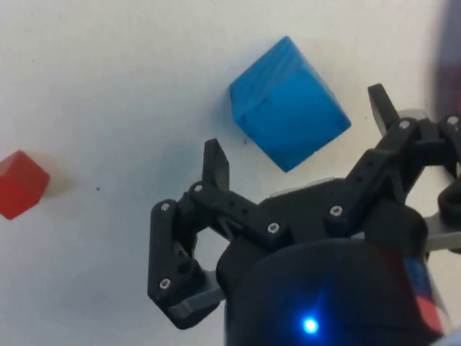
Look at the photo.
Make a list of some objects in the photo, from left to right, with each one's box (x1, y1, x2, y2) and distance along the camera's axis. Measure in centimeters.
red cube: [0, 151, 50, 220], 28.8 cm
blue cube: [230, 37, 351, 172], 22.6 cm

